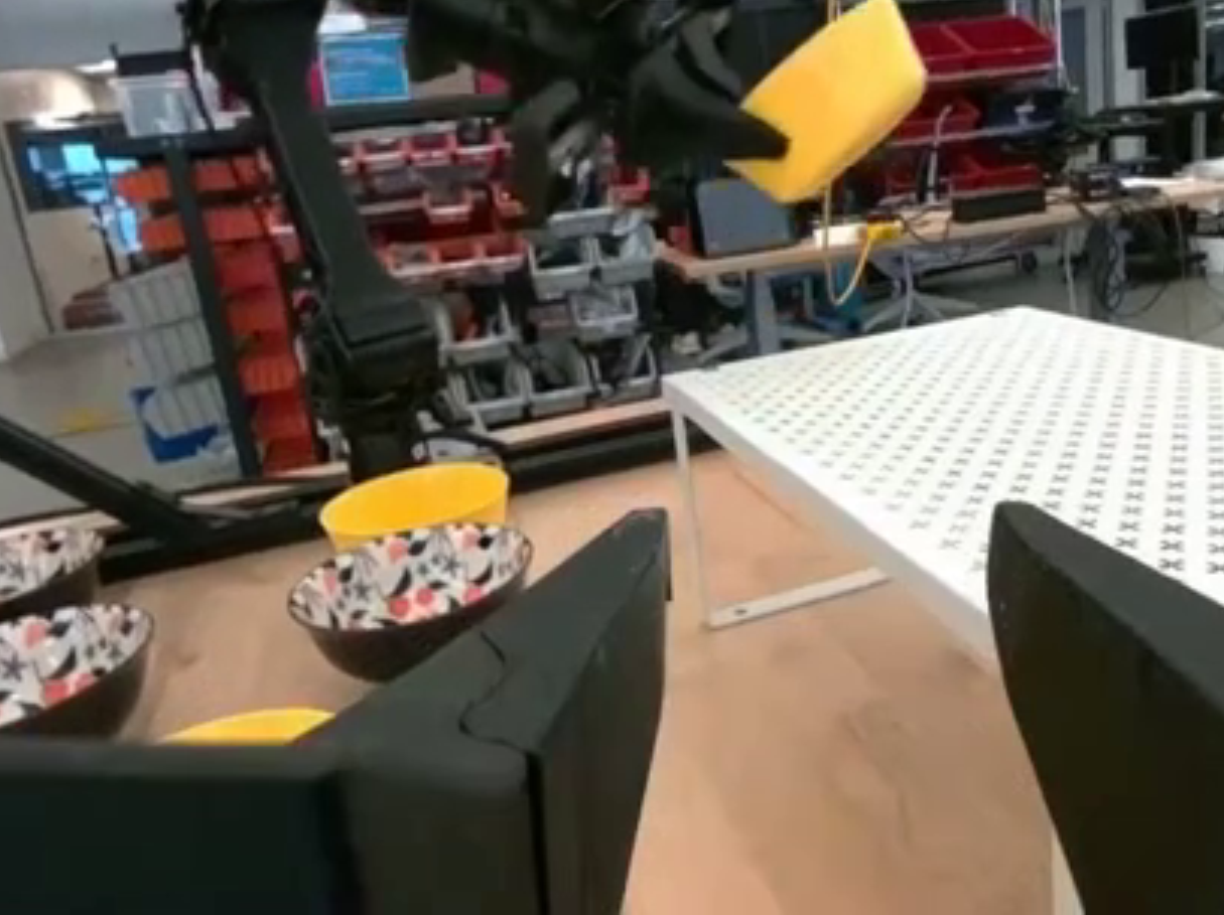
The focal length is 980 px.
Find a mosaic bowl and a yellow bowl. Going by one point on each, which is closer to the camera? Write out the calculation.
Mosaic bowl: pixel (403, 593), depth ≈ 53.4 cm
Yellow bowl: pixel (442, 493), depth ≈ 65.2 cm
Depths: 53.4 < 65.2
Answer: mosaic bowl
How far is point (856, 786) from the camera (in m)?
0.382
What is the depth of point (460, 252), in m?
2.441
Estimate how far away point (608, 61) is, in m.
0.454
